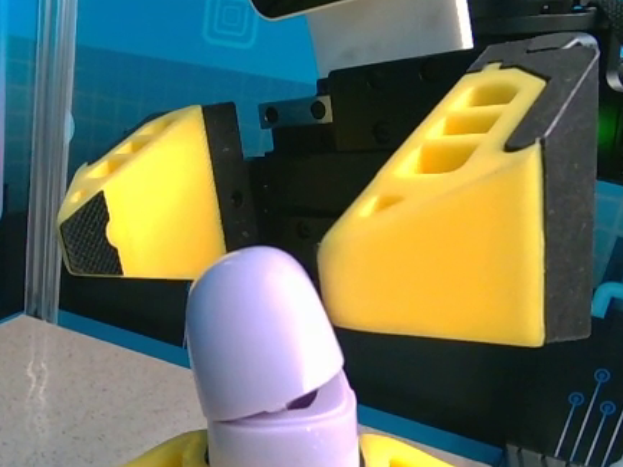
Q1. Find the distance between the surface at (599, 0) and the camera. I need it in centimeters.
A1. Around 21.8cm.

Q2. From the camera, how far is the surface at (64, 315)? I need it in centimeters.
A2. I'd say 88.9cm.

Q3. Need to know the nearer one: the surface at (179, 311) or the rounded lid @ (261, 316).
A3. The nearer one is the rounded lid @ (261, 316).

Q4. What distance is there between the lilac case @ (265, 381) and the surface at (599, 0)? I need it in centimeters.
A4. Just about 21.5cm.

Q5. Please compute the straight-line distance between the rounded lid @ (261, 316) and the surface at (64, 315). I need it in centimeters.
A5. About 91.8cm.

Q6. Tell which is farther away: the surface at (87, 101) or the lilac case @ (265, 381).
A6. The surface at (87, 101) lies farther out.

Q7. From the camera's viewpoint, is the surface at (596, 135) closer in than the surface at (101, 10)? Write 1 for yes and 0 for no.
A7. 1

